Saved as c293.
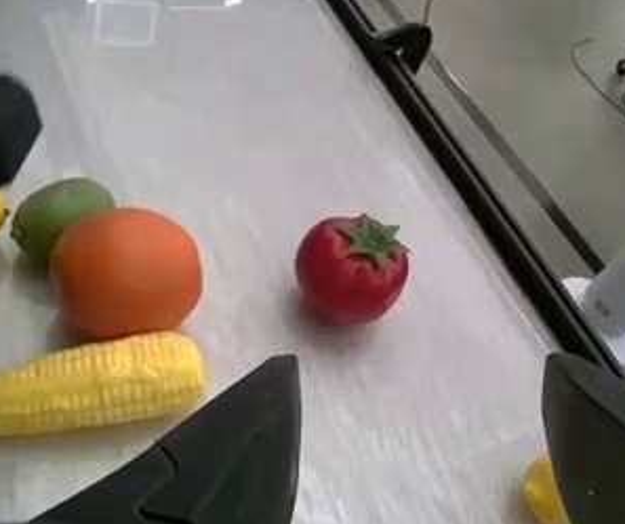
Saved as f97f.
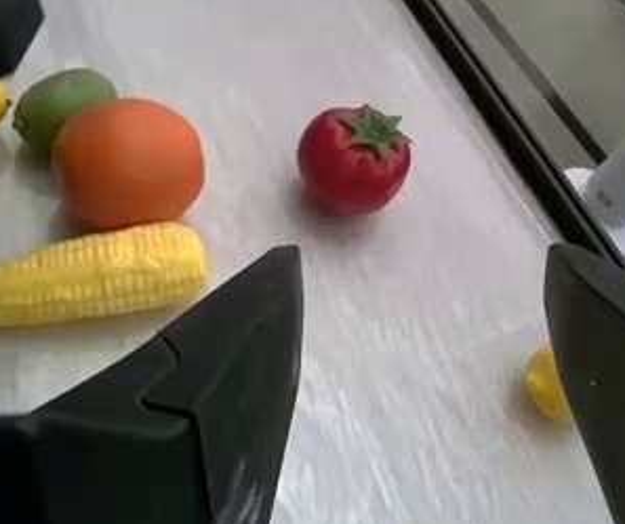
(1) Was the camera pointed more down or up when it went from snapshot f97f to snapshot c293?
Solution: up
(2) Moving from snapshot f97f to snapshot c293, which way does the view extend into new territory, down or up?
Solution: up
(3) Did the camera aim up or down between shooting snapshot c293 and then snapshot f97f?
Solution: down
